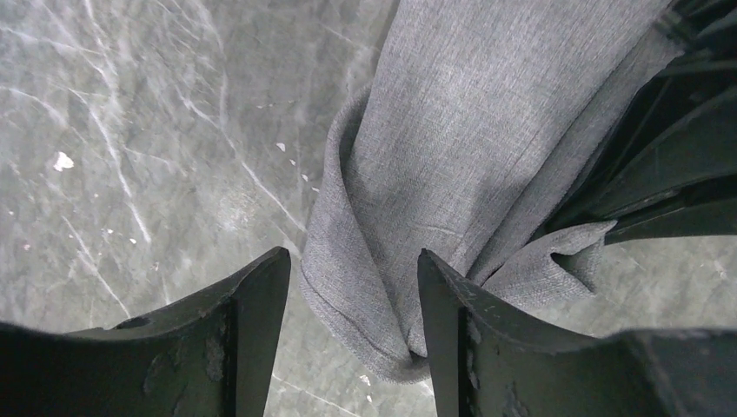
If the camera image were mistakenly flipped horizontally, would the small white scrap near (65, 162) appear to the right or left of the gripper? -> right
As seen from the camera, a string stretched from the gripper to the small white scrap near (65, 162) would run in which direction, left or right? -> left
